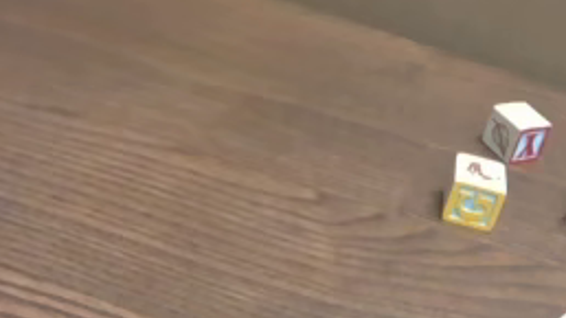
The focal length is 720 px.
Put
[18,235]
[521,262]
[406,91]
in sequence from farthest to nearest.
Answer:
[406,91] → [521,262] → [18,235]

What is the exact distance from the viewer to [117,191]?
38.4cm

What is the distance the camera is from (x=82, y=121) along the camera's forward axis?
42.9cm

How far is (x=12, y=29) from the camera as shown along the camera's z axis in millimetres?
506

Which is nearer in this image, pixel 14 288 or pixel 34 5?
pixel 14 288

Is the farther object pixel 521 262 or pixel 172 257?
pixel 521 262

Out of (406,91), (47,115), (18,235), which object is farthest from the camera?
(406,91)

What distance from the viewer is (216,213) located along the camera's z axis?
0.380 metres

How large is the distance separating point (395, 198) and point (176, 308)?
15.0cm

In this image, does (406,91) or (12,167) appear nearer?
(12,167)

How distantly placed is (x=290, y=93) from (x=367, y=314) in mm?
203

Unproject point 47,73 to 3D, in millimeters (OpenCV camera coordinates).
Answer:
(-142, -53, 466)

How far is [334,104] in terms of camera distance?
0.496m

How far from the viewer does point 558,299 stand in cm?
36.3

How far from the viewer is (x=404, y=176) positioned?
17.21 inches

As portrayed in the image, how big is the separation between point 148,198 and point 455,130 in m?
0.224

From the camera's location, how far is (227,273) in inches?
13.65

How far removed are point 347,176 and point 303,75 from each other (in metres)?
0.120

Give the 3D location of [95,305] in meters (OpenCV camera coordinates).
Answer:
(-0.077, 0.061, 0.320)

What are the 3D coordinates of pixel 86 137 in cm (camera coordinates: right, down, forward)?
(-10.6, -1.3, 41.8)

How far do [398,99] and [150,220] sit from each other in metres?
0.223

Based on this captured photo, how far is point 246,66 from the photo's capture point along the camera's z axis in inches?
20.46

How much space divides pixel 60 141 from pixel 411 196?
19.7 cm
